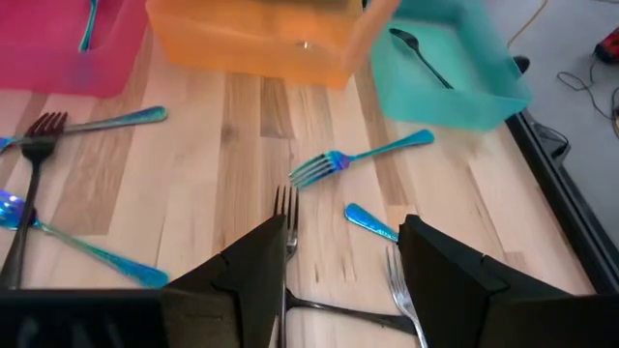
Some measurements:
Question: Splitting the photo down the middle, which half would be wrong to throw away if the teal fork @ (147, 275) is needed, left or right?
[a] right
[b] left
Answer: [b]

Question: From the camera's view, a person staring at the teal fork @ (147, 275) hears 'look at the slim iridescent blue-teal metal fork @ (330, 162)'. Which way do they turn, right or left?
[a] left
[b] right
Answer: [b]

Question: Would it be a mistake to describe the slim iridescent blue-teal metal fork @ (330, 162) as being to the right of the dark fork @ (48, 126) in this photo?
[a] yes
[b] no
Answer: [b]

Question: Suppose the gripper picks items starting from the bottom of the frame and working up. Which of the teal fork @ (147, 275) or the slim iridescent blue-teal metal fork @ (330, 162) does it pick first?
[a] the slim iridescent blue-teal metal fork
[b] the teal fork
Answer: [b]

